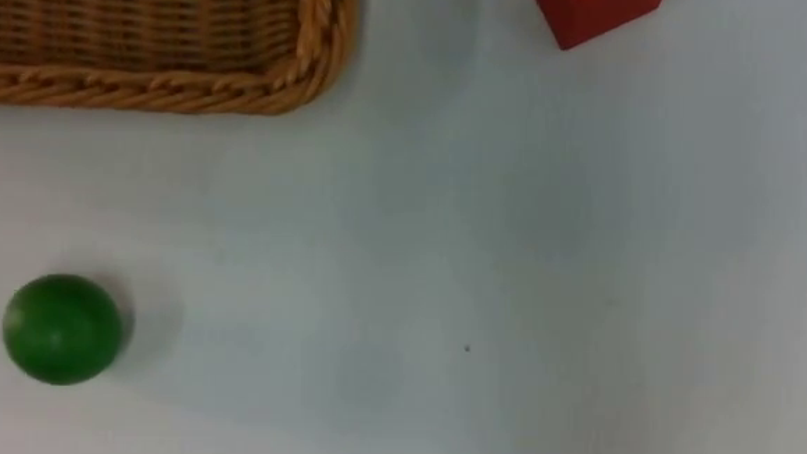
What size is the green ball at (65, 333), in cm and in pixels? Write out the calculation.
Actual span ≈ 4.3 cm
Edges: (28, 284), (97, 375)
Apparent span = √((97 − 28)² + (375 − 284)²) = 114 px
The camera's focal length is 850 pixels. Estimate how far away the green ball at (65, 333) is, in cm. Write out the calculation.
Distance from the camera = focal length × actual span ÷ apparent span = 850 × 4.3 ÷ 114 = 32.1 cm
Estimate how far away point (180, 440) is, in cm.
34.9
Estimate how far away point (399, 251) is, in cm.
36.1
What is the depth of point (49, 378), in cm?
32.5
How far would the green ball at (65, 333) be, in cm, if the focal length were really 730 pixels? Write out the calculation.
Distance from the camera = focal length × actual span ÷ apparent span = 730 × 4.3 ÷ 114 = 27.5 cm
